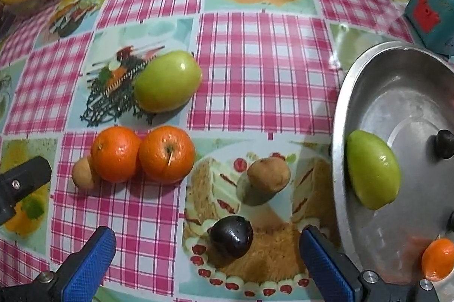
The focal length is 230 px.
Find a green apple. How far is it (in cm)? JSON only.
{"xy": [167, 81], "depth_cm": 14.3}
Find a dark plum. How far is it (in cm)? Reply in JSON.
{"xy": [231, 236], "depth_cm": 13.1}
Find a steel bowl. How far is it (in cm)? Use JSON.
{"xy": [349, 86], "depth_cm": 12.4}
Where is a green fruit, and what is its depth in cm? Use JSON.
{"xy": [372, 169], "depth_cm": 11.4}
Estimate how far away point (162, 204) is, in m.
0.163
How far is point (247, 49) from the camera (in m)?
0.175
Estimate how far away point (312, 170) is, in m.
0.151
